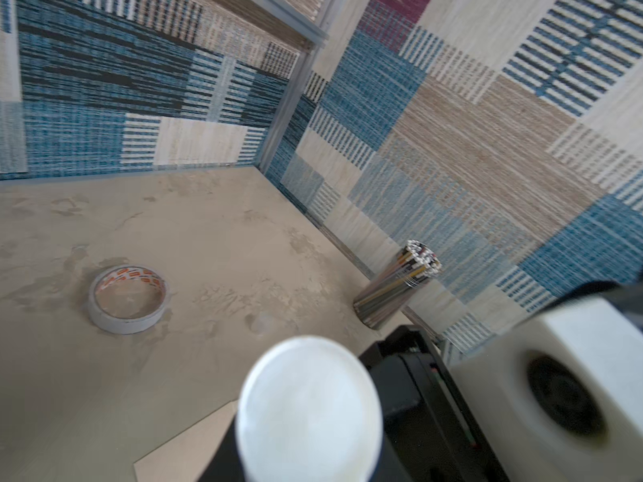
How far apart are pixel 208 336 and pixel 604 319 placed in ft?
1.349

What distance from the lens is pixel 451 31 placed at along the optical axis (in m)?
0.570

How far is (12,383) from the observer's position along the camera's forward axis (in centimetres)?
24.9

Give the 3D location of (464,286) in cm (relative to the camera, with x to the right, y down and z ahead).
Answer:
(34.7, 10.3, 68.6)

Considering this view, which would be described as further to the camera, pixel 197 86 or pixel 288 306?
pixel 197 86

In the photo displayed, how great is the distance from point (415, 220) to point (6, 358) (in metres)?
0.732

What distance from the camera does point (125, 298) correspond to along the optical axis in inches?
14.14

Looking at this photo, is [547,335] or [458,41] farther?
[458,41]

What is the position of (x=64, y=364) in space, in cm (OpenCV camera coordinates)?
(-28.0, 12.6, 28.0)

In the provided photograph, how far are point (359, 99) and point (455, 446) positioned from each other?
71.8 centimetres

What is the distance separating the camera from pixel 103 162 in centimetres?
50.0

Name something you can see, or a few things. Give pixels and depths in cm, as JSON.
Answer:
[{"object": "tape roll", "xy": [126, 298], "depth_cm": 36.0}]

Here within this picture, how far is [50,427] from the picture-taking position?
0.805 ft

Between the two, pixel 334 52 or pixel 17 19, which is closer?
pixel 17 19

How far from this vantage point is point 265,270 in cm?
54.6

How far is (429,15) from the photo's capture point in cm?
58.1

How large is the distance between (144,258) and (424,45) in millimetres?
692

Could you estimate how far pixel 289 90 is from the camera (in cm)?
76.6
